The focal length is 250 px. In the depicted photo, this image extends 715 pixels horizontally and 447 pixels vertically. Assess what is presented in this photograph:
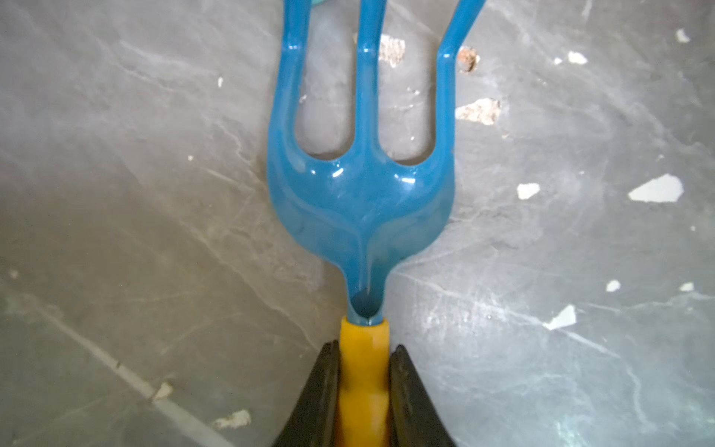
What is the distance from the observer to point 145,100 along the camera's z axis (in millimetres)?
94

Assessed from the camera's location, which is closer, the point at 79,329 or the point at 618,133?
the point at 79,329

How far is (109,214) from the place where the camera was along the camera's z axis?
93mm

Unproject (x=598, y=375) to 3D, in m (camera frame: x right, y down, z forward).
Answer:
(0.105, 0.066, 0.110)

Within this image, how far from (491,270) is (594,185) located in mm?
60

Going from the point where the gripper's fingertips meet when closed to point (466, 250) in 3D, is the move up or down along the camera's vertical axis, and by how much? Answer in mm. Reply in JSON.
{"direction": "up", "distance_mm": 37}

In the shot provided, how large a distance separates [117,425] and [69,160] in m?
0.09

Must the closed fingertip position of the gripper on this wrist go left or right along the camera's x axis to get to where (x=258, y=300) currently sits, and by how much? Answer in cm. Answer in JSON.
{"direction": "left", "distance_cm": 3.9}

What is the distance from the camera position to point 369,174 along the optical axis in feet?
0.31

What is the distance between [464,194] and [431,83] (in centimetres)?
4.5

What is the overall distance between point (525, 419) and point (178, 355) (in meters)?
0.14

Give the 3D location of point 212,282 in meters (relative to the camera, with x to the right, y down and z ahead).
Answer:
(-0.057, 0.024, 0.096)

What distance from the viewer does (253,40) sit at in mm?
98

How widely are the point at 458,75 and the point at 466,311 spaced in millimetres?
93

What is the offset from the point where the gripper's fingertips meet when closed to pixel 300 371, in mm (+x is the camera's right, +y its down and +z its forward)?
(-23, 7, 3)

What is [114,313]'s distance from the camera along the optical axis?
0.304ft

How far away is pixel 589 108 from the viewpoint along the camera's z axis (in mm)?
111

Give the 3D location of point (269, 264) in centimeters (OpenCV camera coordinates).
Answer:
(-3.5, 1.8, 9.8)

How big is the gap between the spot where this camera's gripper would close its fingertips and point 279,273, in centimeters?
4.3

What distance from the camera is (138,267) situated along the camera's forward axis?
93 mm

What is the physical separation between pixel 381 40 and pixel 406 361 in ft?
0.37

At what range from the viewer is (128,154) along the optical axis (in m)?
0.09

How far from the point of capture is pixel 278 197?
0.314 feet
